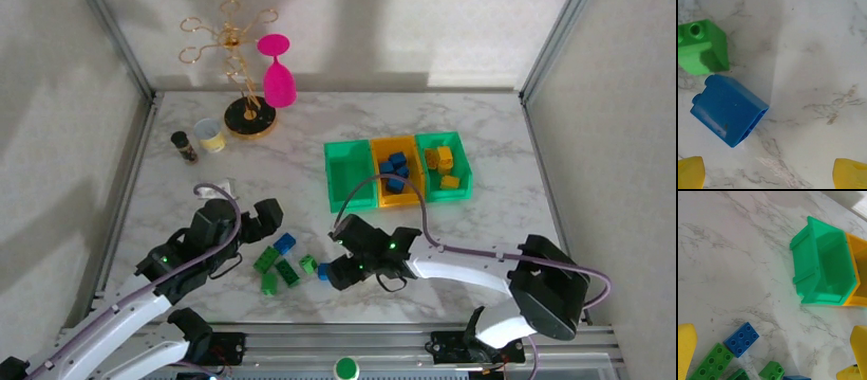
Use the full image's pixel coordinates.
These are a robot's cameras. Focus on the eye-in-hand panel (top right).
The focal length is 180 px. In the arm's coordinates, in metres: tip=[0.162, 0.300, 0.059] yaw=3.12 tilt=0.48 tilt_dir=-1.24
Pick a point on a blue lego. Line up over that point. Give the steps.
Blue lego: at (729, 109)
Spot straight below the gripper: (780, 144)
Offset right in the picture ≈ -0.028 m
Offset up in the picture ≈ 0.028 m
Picture right, in the arm's axes = (cos(yaw), sin(yaw)) = (cos(3.12), sin(3.12)) = (-1.000, 0.022)
Picture up, in the arm's axes = (-sin(yaw), cos(yaw)) = (-0.022, -1.000)
Move = offset right × picture right + offset up × picture up = -0.028 × (-1.000, 0.022) + 0.028 × (-0.022, -1.000) = (0.027, -0.029) m
Goal = tip + move = (0.162, 0.300) + (0.027, -0.029) = (0.189, 0.271) m
Length of the move = √(0.027² + (-0.029)²) = 0.040 m
Lined up already (within 0.02 m)? 0.040 ≥ 0.02, so no
